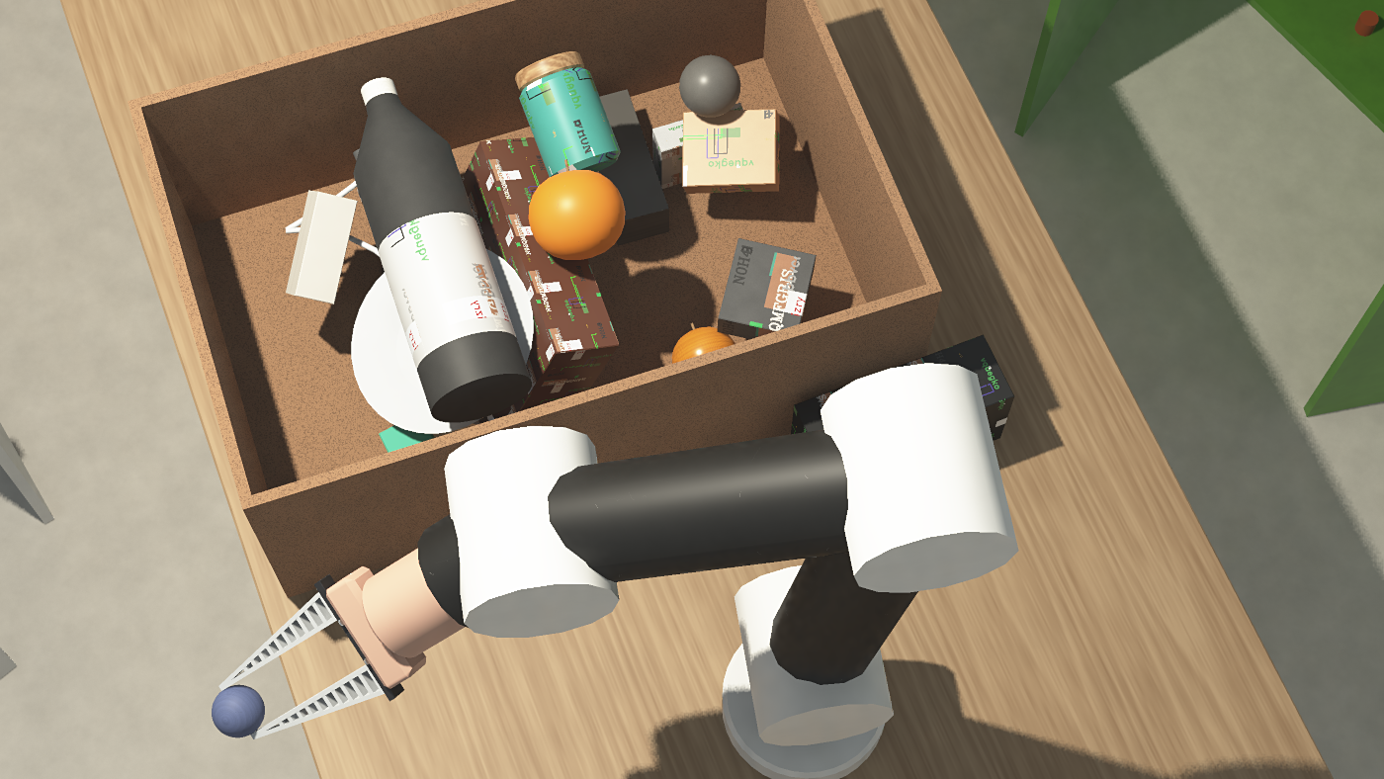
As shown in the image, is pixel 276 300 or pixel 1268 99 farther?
pixel 1268 99

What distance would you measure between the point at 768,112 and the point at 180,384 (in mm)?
1282

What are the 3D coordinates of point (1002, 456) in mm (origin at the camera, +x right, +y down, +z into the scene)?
(284, 61, 2020)

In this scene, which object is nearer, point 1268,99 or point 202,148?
point 202,148

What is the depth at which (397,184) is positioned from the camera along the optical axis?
186.8 cm

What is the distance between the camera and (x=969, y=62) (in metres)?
3.251

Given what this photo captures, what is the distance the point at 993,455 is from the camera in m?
1.435

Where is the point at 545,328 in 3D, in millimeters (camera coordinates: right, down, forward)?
(-125, -52, 1883)

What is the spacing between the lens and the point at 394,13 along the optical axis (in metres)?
2.212

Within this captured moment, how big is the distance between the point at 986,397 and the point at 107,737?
55.80 inches

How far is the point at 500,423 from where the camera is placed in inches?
70.55

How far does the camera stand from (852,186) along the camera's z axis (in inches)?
78.46

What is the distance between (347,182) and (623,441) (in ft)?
1.417

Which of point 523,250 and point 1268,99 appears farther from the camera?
point 1268,99

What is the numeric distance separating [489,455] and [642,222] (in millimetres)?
582

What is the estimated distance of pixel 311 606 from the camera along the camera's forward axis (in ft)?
5.369

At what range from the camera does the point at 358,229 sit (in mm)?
2109
